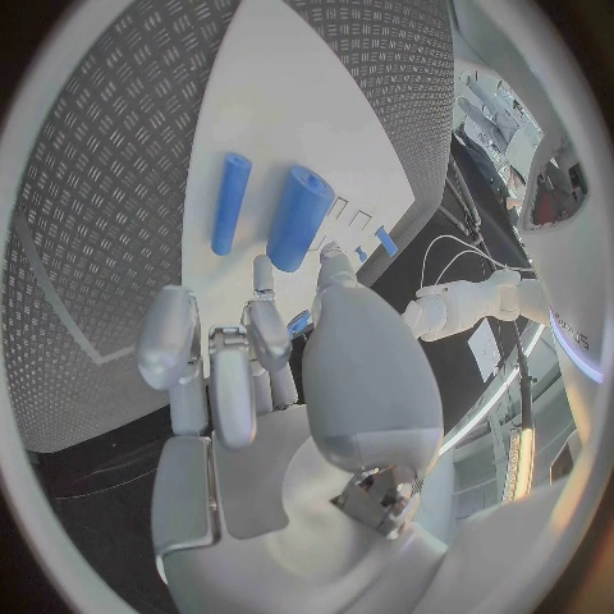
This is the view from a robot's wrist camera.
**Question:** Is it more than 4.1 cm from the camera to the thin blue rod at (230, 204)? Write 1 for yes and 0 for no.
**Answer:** 1

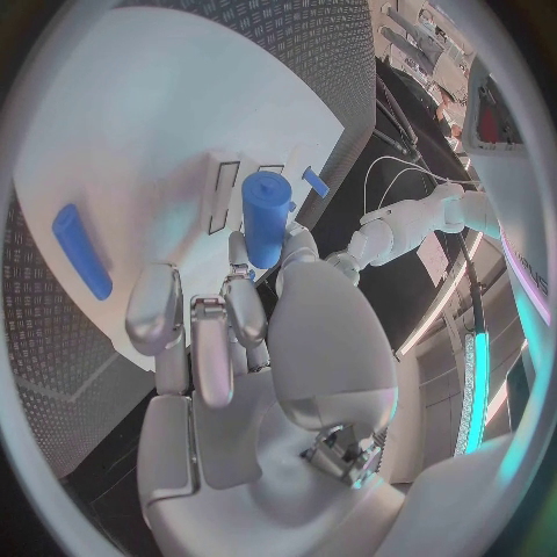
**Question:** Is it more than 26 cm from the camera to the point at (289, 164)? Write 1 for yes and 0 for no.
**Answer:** 0

